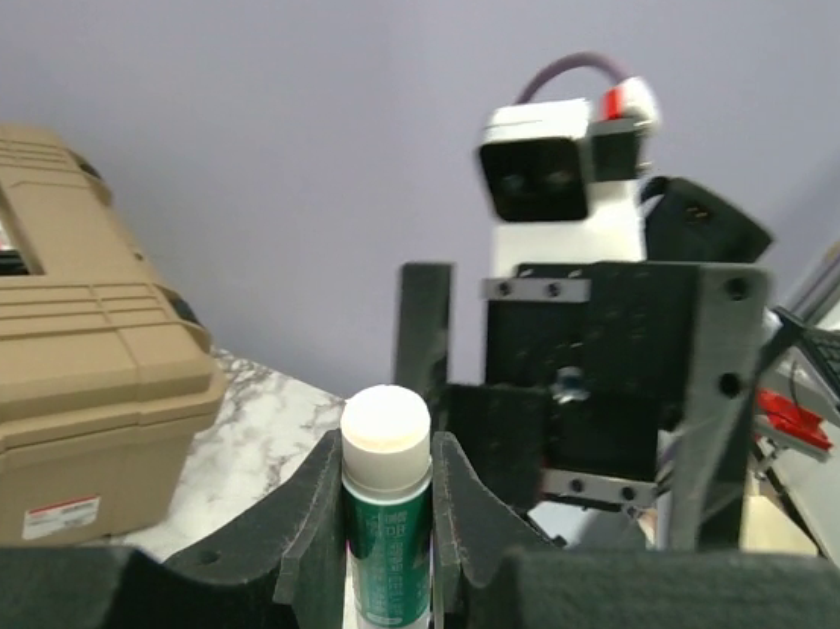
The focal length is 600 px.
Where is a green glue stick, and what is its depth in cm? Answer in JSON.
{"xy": [386, 423], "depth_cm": 11.3}
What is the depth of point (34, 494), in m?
0.449
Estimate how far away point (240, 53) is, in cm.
66.1
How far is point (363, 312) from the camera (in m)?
0.821
